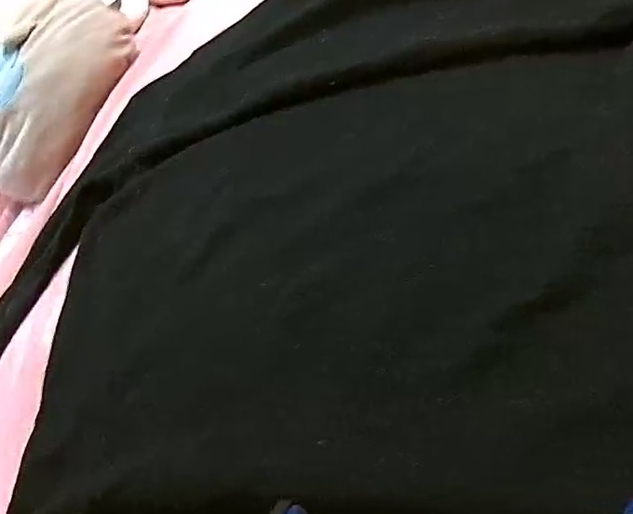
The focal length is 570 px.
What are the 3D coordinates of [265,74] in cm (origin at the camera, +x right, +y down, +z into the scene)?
(-4.0, -12.6, 38.6)

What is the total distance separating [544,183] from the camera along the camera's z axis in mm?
218

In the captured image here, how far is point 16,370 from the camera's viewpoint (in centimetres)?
38.9

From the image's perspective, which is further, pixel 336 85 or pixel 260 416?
pixel 336 85

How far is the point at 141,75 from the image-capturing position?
0.657 meters

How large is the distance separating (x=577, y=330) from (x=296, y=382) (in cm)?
10.7

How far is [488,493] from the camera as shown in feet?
0.511

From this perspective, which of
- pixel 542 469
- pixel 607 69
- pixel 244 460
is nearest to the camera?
pixel 542 469

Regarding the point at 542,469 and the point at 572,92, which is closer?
the point at 542,469

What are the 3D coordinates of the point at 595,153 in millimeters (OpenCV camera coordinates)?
(111, -46, 215)

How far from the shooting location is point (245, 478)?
19.4 centimetres

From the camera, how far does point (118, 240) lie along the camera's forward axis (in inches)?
13.86

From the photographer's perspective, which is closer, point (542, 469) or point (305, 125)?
point (542, 469)

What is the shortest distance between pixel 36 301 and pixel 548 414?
39.8 centimetres

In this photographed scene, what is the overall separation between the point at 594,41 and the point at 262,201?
0.190 meters

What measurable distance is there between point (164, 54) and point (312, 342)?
0.553 metres

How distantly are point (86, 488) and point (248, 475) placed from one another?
96 mm

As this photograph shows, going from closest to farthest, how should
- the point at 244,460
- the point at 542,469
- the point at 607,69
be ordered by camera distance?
the point at 542,469 < the point at 244,460 < the point at 607,69

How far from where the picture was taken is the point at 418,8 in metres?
0.353

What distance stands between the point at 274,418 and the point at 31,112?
1.980 feet

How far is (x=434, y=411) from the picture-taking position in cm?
18.4

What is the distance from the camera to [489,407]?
0.175 metres

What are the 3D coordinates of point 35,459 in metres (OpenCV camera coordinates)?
(-0.163, 0.101, 0.280)
